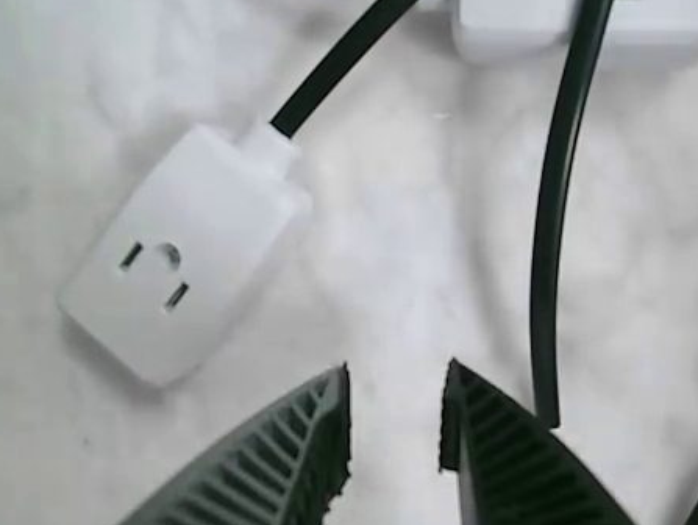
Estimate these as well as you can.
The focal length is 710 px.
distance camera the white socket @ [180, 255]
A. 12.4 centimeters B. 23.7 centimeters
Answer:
A
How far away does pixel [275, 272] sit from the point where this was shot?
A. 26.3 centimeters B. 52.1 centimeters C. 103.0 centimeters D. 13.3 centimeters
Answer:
D
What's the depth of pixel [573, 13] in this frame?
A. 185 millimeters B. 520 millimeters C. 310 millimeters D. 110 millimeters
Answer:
D
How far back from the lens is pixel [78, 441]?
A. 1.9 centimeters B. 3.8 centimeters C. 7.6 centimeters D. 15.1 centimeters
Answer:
D
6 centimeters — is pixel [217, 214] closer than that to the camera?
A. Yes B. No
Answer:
B
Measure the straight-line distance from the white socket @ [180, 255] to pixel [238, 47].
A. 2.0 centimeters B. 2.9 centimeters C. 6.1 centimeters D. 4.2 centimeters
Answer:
D
